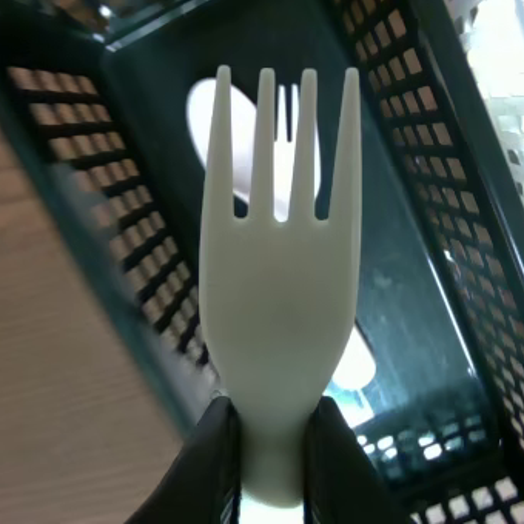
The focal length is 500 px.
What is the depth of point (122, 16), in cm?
20.4
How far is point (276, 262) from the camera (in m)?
0.080
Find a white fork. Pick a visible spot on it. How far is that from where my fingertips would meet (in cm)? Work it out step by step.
Where the fingertips would meet: pixel (255, 424), depth ≈ 9.5 cm
White fork: pixel (279, 267), depth ≈ 8.0 cm
Ahead = object depth - fingertip depth = 8.0 - 9.5 = -1.5 cm
Right of the fingertips ≈ 0.4 cm
Down from the fingertips ≈ -3.1 cm
Total distance = sqrt(ahead^2 + right^2 + down^2) = sqrt((-1.5)^2 + 0.4^2 + (-3.1)^2) = 3.5 cm
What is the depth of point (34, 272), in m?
0.247
